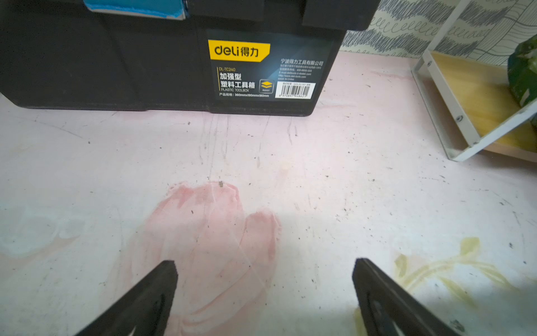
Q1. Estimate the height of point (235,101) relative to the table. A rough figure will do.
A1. ~0.02 m

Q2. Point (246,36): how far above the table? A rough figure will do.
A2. ~0.09 m

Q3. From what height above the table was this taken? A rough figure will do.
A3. ~0.16 m

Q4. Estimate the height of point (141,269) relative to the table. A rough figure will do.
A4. ~0.00 m

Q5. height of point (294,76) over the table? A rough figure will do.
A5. ~0.06 m

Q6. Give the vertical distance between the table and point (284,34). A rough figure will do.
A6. ~0.09 m

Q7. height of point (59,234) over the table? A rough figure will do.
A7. ~0.00 m

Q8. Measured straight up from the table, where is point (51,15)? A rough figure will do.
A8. ~0.09 m

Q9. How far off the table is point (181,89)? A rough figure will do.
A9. ~0.03 m

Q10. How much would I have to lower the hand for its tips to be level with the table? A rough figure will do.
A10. ~0.05 m

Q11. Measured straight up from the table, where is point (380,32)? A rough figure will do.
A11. ~0.02 m

